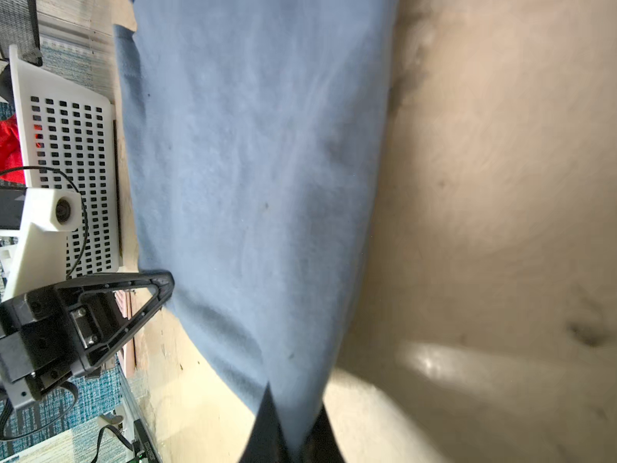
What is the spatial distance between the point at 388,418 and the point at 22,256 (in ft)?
0.868

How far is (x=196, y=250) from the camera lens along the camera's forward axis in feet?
0.519

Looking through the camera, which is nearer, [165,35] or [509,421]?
[509,421]

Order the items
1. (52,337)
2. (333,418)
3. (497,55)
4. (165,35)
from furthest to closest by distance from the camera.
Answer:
(52,337)
(165,35)
(333,418)
(497,55)

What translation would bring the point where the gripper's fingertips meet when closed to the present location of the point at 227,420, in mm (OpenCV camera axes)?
(-51, 79, 92)

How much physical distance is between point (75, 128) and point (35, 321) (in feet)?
0.976

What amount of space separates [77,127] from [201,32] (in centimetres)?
37.4

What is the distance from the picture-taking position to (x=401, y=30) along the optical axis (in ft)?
0.225

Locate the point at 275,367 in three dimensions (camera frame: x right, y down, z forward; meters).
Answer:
(-0.011, 0.042, 0.086)

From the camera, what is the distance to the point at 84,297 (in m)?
0.190

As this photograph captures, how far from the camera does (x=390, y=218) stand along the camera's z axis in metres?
0.078

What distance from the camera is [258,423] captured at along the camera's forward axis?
0.065 metres

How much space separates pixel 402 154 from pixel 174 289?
20.6 centimetres

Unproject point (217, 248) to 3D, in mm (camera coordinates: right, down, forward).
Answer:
(-45, 8, 125)

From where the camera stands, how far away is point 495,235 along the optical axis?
6.4cm

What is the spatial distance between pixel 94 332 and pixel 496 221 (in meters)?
0.258

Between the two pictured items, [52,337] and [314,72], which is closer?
[314,72]

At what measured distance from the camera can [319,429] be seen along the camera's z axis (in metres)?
0.064

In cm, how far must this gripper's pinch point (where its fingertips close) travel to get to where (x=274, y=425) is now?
3.0

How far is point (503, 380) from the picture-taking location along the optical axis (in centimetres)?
6.7

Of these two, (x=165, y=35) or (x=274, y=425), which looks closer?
(x=274, y=425)

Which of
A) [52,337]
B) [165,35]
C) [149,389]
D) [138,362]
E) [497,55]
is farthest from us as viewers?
[138,362]

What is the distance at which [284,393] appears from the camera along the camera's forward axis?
75 mm

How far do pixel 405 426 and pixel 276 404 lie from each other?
4.6cm

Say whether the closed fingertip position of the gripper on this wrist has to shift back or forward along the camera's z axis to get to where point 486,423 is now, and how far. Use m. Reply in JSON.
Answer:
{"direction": "back", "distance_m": 0.023}

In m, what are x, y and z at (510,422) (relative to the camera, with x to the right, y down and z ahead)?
(0.049, 0.044, 0.068)

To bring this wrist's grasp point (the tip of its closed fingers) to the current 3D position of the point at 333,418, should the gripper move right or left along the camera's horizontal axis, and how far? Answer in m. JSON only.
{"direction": "right", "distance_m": 0.018}
